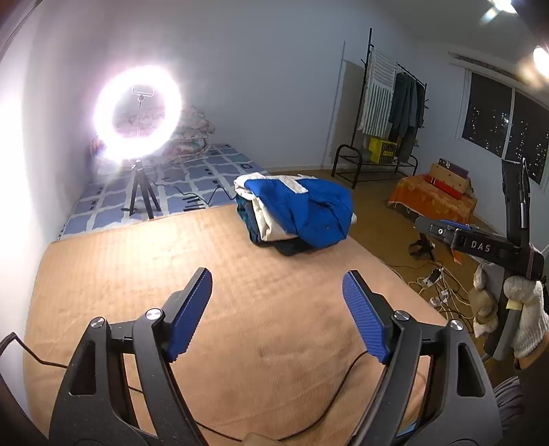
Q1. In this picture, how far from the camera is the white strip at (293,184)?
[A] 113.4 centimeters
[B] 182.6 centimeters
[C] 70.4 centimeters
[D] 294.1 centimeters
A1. [C]

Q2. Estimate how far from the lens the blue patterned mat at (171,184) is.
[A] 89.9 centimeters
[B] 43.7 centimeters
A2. [A]

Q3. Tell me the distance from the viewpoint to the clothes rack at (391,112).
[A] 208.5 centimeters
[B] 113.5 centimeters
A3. [A]

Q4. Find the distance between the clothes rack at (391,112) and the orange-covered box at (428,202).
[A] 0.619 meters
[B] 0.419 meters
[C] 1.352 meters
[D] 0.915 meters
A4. [C]

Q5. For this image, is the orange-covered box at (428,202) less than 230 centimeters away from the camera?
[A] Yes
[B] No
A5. [A]

